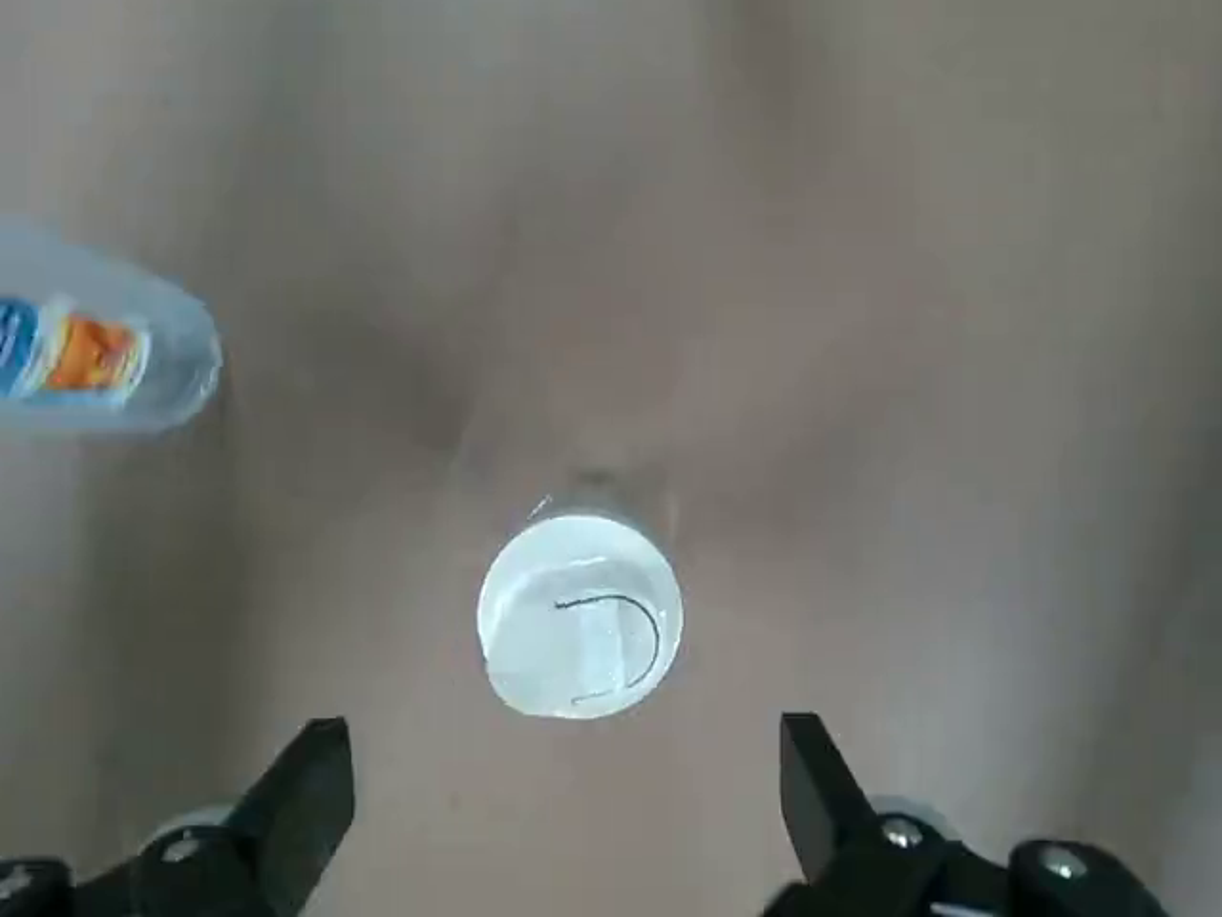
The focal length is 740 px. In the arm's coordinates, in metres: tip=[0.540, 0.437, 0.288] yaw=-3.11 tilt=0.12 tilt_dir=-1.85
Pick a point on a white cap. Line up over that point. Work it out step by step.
White cap: at (575, 635)
Where the gripper would land: (575, 684)
Offset right in the picture ~ 0.000 m
Offset up in the picture ~ 0.013 m
Picture right, in the arm's axes = (cos(yaw), sin(yaw)) = (cos(-3.11), sin(-3.11)) = (-1.000, -0.032)
Picture up, in the arm's axes = (-sin(yaw), cos(yaw)) = (0.032, -1.000)
Move = offset right * picture right + offset up * picture up = 0.000 * (-1.000, -0.032) + 0.013 * (0.032, -1.000) = (0.000, -0.013) m
Goal = tip + move = (0.540, 0.437) + (0.000, -0.013) = (0.540, 0.424) m
Distance to move = sqrt(0.000**2 + (-0.013)**2) = 0.013 m
Lined up already (within 0.02 m)? 0.013 < 0.02, so yes
